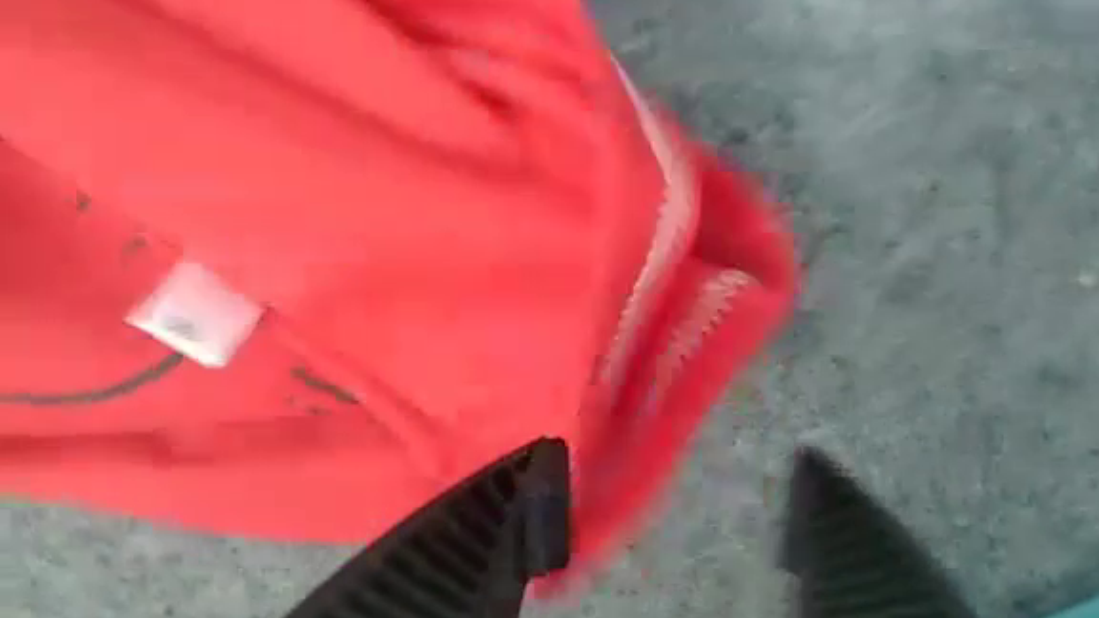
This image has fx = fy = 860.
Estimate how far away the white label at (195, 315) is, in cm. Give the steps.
True size ≈ 1.7 cm
Edges: (173, 348), (219, 280)
Size in the image = sqrt((219 - 173)^2 + (348 - 280)^2) = 82 px
Depth = focal length * true size / size in the image = 860 * 1.7 / 82 = 17.8 cm
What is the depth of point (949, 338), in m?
0.212
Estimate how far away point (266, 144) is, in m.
0.175
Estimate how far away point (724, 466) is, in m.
0.218
